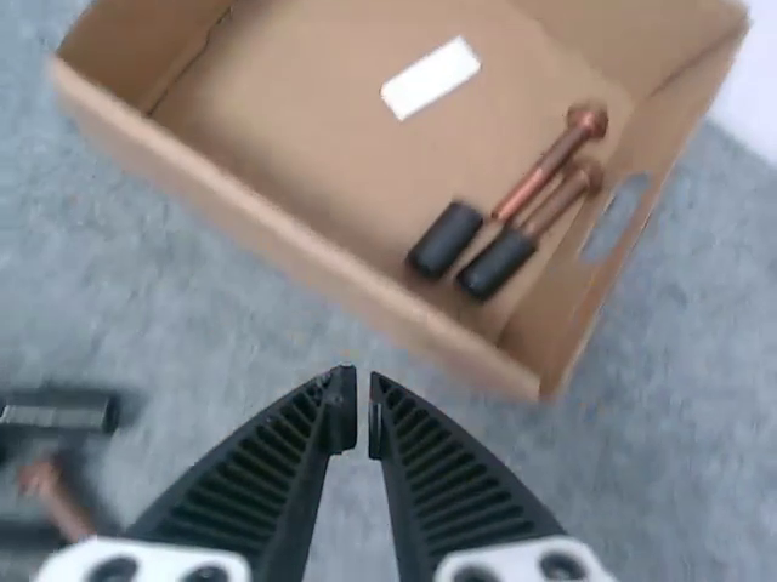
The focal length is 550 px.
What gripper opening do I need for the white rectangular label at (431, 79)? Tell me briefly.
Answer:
Roughly 21 millimetres.
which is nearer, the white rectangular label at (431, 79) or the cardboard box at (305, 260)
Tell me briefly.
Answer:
That would be the cardboard box.
